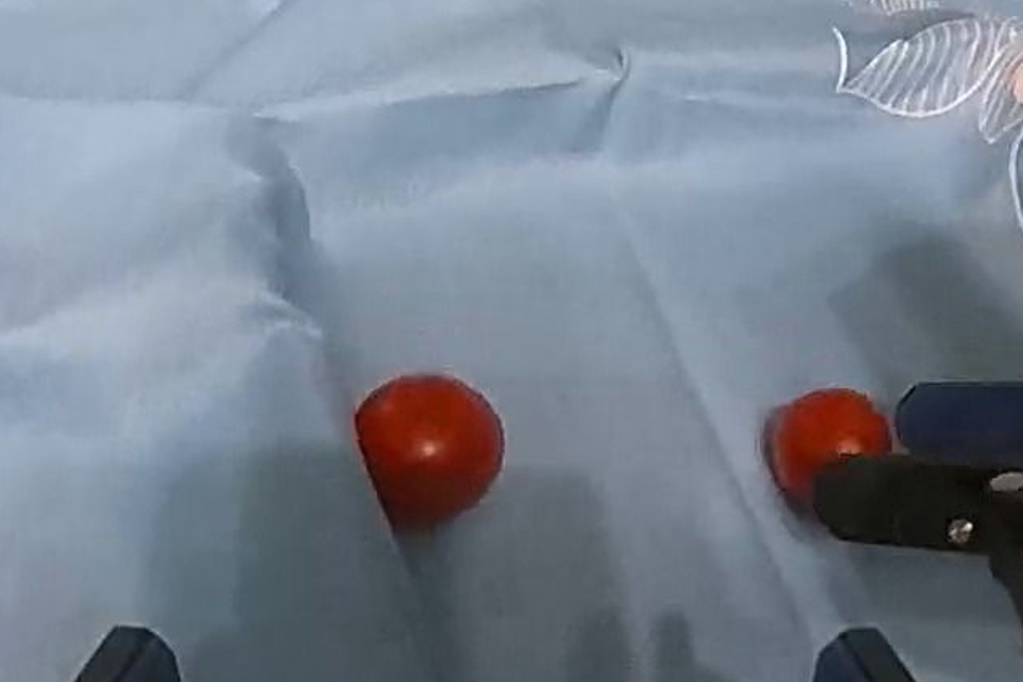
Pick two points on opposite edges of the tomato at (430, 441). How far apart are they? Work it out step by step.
True size ~ 3.0 cm
Opposite edges: (402, 377), (463, 513)
Size in the image = sqrt((463 - 402)**2 + (513 - 377)**2) = 149 px
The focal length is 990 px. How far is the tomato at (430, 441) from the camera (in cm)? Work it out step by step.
Depth = focal length * true size / size in the image = 990 * 3.0 / 149 = 19.9 cm
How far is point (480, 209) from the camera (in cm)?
26.3
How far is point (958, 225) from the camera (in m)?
0.295
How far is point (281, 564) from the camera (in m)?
0.171
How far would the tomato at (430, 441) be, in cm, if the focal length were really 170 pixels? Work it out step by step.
Depth = focal length * true size / size in the image = 170 * 3.0 / 149 = 3.4 cm
